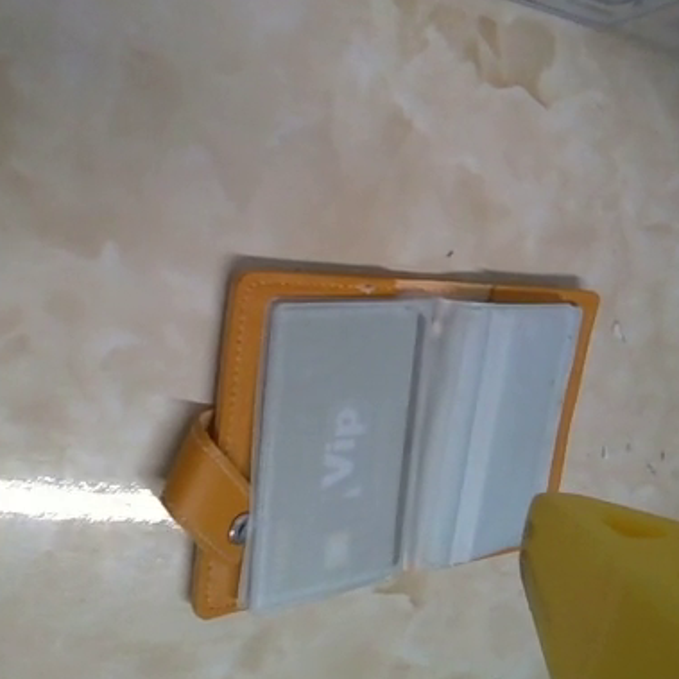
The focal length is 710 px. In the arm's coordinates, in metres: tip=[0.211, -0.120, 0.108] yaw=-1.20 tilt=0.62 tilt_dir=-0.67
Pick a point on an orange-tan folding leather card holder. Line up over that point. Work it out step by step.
Orange-tan folding leather card holder: at (380, 438)
Where the gripper would land: (49, 350)
Error right in the picture ≈ 0.098 m
Error up in the picture ≈ -0.039 m
Picture right, in the arm's axes = (cos(yaw), sin(yaw)) = (cos(-1.20), sin(-1.20)) = (0.362, -0.932)
Picture up, in the arm's axes = (-sin(yaw), cos(yaw)) = (0.932, 0.362)
Move = error right · picture right + error up · picture up = 0.098 · (0.362, -0.932) + (-0.039) · (0.932, 0.362) = (-0.001, -0.105) m
Target = tip + move = (0.211, -0.120) + (-0.001, -0.105) = (0.210, -0.225) m
Distance to move = √((-0.001)² + (-0.105)²) = 0.105 m
Lined up already (within 0.02 m)? 0.105 ≥ 0.02, so no
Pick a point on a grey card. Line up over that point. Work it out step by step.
Grey card: at (337, 389)
Where the gripper would land: (49, 350)
Error right in the picture ≈ 0.082 m
Error up in the picture ≈ -0.021 m
Picture right, in the arm's axes = (cos(yaw), sin(yaw)) = (cos(-1.20), sin(-1.20)) = (0.362, -0.932)
Picture up, in the arm's axes = (-sin(yaw), cos(yaw)) = (0.932, 0.362)
Move = error right · picture right + error up · picture up = 0.082 · (0.362, -0.932) + (-0.021) · (0.932, 0.362) = (0.010, -0.084) m
Target = tip + move = (0.211, -0.120) + (0.010, -0.084) = (0.221, -0.204) m
Distance to move = √(0.010² + (-0.084)²) = 0.085 m
Lined up already (within 0.02 m)? 0.085 ≥ 0.02, so no
